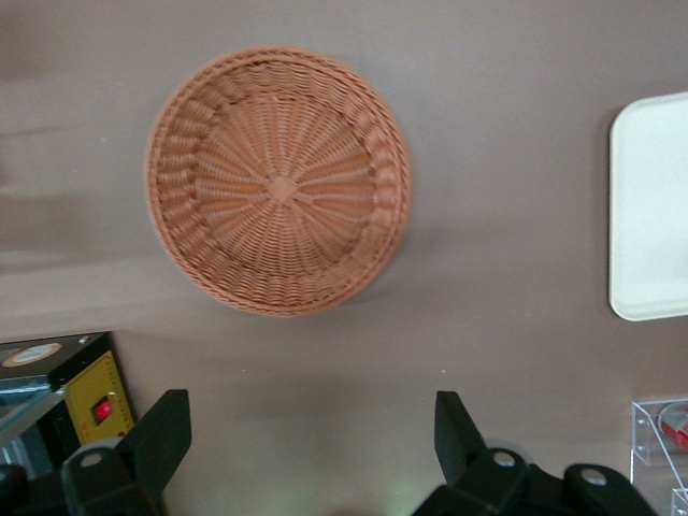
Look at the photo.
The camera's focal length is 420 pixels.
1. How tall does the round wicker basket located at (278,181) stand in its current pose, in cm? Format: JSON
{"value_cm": 5.7}
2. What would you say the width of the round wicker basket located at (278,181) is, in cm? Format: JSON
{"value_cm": 28.9}
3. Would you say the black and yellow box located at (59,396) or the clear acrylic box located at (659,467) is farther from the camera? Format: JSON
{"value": "clear acrylic box"}
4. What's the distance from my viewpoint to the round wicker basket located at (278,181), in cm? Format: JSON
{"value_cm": 49.8}
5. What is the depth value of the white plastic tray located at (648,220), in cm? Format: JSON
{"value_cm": 49.9}
